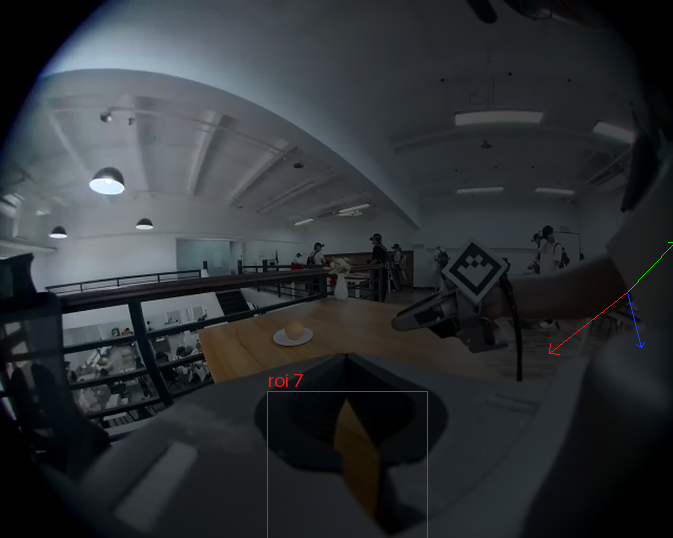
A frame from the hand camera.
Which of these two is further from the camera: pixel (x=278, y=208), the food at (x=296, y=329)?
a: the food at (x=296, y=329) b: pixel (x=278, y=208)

b: pixel (x=278, y=208)

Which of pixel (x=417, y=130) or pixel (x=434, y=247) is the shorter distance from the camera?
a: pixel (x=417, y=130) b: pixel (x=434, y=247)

a: pixel (x=417, y=130)

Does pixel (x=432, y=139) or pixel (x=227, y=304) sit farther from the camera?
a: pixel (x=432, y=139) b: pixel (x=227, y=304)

b: pixel (x=227, y=304)

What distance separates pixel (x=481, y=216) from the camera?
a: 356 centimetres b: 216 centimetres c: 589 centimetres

a: 356 centimetres

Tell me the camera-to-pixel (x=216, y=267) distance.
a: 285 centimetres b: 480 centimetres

b: 480 centimetres

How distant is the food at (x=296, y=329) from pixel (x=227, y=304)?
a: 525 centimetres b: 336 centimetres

a: 525 centimetres

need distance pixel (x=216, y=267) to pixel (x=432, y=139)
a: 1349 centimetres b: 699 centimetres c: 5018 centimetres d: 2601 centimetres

b: 699 centimetres

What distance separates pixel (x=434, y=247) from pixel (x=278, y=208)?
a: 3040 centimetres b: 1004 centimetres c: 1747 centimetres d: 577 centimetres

d: 577 centimetres

